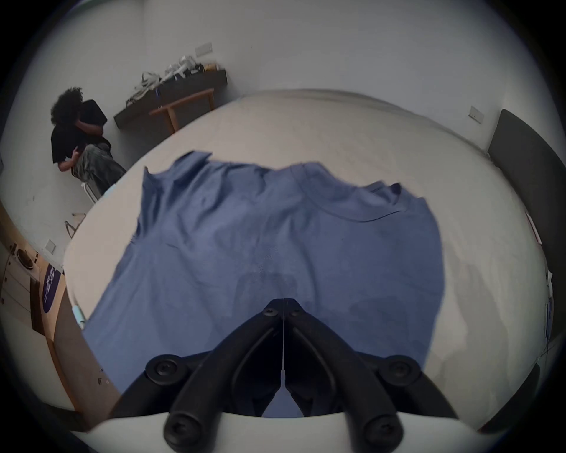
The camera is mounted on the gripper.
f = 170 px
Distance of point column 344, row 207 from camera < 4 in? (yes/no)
no
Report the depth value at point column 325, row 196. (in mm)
230 mm
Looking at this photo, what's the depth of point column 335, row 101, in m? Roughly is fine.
0.68 m
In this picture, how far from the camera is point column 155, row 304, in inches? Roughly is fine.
6 in
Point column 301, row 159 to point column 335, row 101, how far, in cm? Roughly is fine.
68 cm
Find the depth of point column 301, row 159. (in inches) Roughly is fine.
12 in
